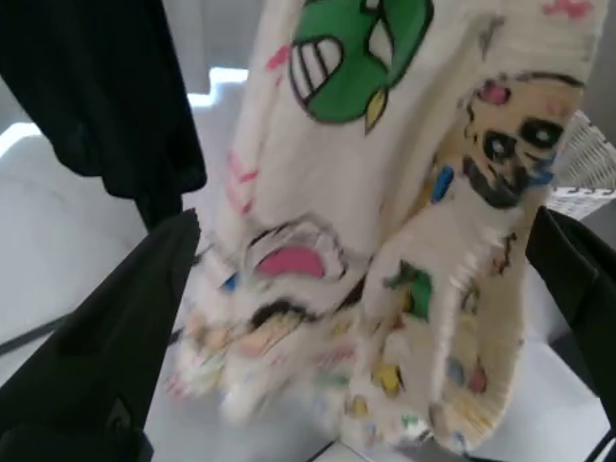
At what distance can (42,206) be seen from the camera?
1005mm

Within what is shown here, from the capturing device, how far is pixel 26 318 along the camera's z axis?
85.7 cm

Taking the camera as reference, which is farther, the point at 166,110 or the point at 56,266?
the point at 56,266

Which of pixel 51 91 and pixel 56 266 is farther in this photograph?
pixel 56 266

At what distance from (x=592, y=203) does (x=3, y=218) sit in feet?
3.779

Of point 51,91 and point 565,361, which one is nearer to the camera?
point 51,91

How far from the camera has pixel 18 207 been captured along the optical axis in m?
0.992

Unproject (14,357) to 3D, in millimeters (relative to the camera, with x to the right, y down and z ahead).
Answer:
(-536, 231, 812)

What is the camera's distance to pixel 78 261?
3.094ft

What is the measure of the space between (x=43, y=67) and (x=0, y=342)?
614 millimetres

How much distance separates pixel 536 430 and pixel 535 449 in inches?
1.47

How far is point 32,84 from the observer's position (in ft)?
1.512

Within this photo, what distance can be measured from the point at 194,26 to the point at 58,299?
719 millimetres

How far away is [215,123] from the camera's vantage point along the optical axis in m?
1.227

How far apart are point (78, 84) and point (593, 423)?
1.073m

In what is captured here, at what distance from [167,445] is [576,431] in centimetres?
79.6

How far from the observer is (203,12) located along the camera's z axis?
1.090m

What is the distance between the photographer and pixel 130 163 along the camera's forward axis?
1.687ft

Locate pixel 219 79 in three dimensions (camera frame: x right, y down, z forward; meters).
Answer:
(-0.252, -0.434, 1.258)

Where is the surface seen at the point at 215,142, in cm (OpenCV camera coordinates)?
(-25.0, -24.0, 119.3)

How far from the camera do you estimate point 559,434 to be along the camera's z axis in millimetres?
847
